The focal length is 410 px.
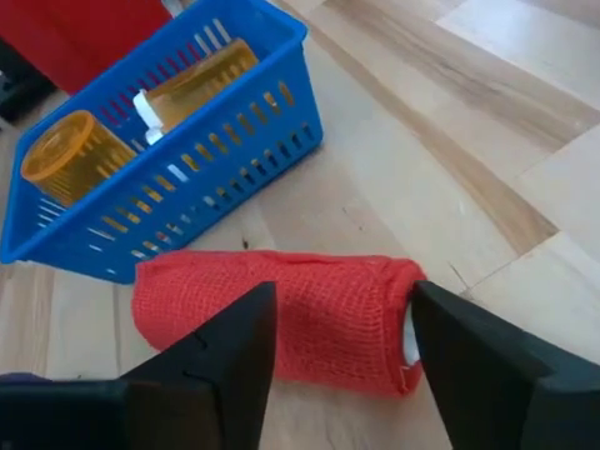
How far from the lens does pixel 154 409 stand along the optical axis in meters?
0.04

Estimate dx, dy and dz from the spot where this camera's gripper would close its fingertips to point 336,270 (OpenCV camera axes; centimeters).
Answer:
(-0.3, -0.7, 0.8)

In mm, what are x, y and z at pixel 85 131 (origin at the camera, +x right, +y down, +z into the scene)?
(-91, -40, 175)

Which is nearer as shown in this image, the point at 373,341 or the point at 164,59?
the point at 373,341

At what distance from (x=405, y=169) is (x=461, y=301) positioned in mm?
94

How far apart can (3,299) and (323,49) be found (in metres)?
0.26

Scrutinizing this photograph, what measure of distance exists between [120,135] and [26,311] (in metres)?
0.12

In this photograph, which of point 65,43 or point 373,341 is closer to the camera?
point 373,341

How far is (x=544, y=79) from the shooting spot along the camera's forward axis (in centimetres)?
16.8

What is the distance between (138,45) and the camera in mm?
252

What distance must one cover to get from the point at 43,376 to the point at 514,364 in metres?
0.22

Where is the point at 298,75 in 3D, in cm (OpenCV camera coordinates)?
(-0.1, -6.1, 16.6)

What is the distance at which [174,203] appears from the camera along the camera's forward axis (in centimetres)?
18.2

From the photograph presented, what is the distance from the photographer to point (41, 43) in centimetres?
23.6

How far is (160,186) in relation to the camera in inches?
6.79

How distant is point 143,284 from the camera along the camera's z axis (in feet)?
0.49

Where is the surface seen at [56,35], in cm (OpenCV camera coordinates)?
(-13.9, -10.8, 23.5)

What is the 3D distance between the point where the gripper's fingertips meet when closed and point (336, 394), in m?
0.04

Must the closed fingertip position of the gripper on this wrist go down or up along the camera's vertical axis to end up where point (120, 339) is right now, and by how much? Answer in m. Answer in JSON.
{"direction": "down", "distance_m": 0.035}

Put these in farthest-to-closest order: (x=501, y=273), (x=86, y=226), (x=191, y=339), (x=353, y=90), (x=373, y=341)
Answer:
(x=353, y=90), (x=86, y=226), (x=501, y=273), (x=373, y=341), (x=191, y=339)

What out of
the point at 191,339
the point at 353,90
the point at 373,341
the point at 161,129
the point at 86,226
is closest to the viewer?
the point at 191,339

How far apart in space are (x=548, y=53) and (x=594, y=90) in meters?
0.03

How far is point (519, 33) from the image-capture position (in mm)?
190

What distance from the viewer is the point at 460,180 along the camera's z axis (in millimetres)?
159

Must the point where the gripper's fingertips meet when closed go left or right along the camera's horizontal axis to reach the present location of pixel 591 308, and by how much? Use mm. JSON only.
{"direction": "right", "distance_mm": 71}

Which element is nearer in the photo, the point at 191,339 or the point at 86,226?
the point at 191,339

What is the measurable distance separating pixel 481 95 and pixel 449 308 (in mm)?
130
